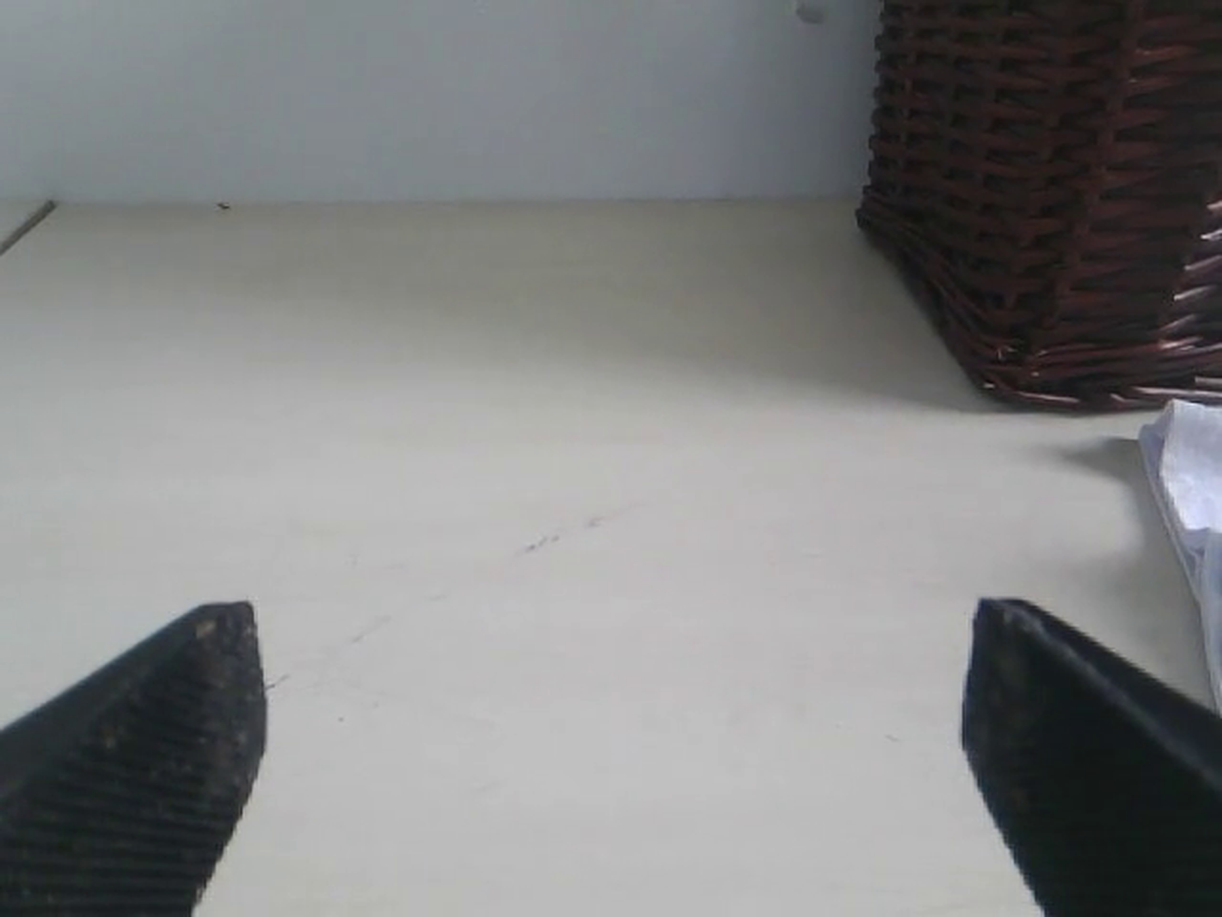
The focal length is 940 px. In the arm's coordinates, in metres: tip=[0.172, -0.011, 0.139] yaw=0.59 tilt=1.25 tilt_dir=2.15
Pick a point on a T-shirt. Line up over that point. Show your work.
T-shirt: at (1194, 480)
Where the gripper would land: below the image
Gap right in the image ≈ 0.249 m
Gap up in the image ≈ 0.222 m
Image right, in the arm's axes = (cos(yaw), sin(yaw)) = (cos(0.59), sin(0.59)) = (0.831, 0.556)
Image up, in the arm's axes = (-sin(yaw), cos(yaw)) = (-0.556, 0.831)
Move = gap right × image right + gap up × image up = 0.249 × (0.831, 0.556) + 0.222 × (-0.556, 0.831) = (0.083, 0.323) m
Target = tip + move = (0.172, -0.011) + (0.083, 0.323) = (0.255, 0.312) m
Distance to move = √(0.083² + 0.323²) = 0.333 m
Lined up already (within 0.02 m)? 0.333 ≥ 0.02, so no
